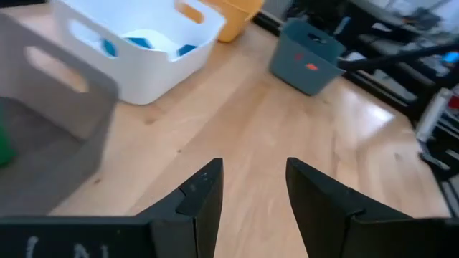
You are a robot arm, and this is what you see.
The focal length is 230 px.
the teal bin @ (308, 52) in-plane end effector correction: Right 12.9 centimeters, up 4.6 centimeters.
